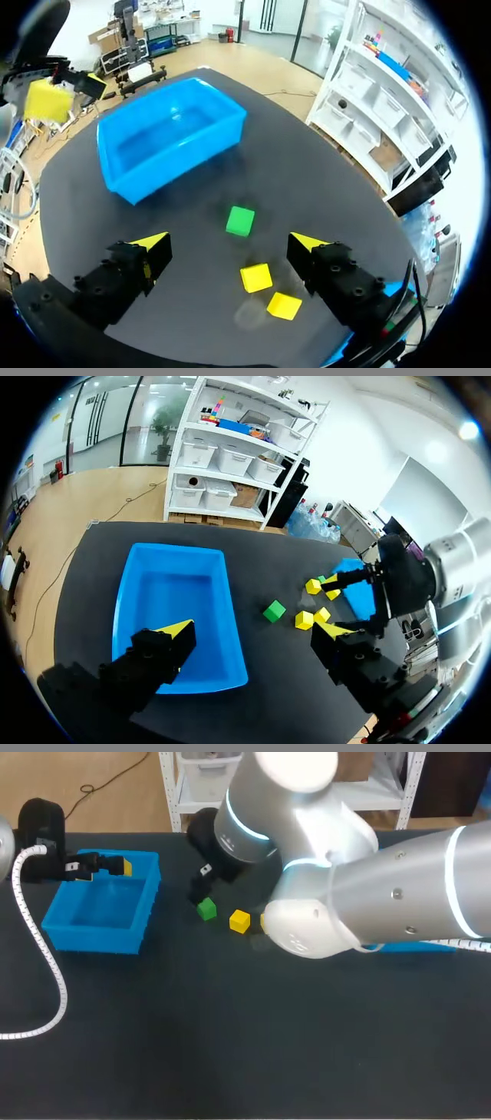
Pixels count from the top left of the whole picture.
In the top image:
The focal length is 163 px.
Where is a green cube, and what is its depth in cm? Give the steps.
Pixel: (240, 221)
Endpoints: (227, 217), (251, 224)
Apparent size = sqrt((251 - 227)**2 + (224 - 217)**2) = 25 px
True size ~ 3.0 cm
Distance from the camera = focal length * true size / apparent size = 163 * 3.0 / 25 = 19.6 cm
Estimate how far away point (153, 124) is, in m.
0.302
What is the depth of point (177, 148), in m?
0.192
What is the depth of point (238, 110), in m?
0.233
